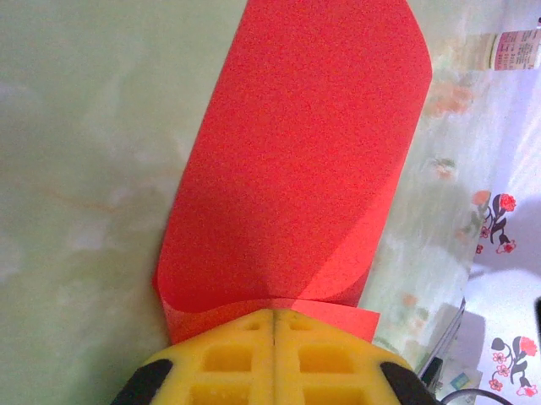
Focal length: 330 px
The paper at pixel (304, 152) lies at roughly 8.8 centimeters from the camera.
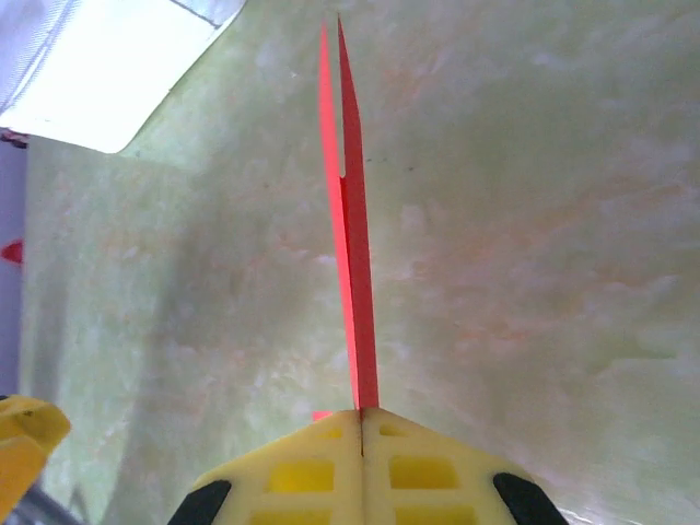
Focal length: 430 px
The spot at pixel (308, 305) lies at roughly 25.3 centimeters from the camera.
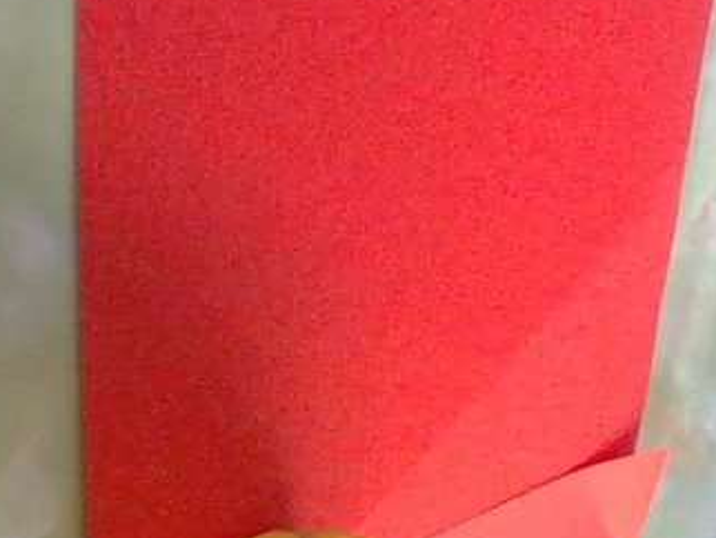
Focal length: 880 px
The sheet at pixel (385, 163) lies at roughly 9.2 centimeters from the camera.
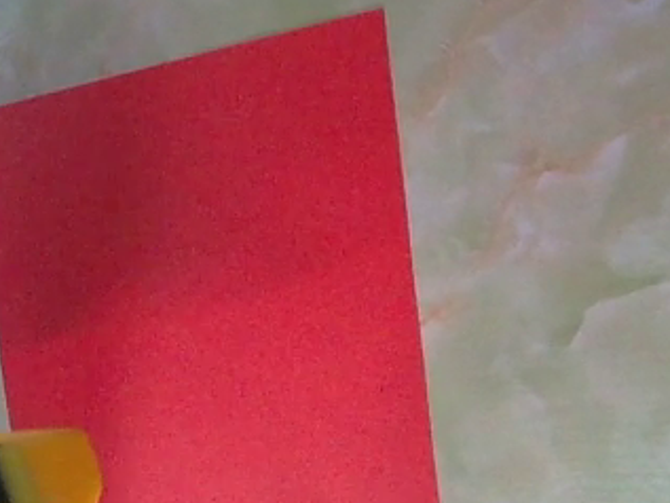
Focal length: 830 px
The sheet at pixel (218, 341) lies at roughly 24.2 centimeters from the camera.
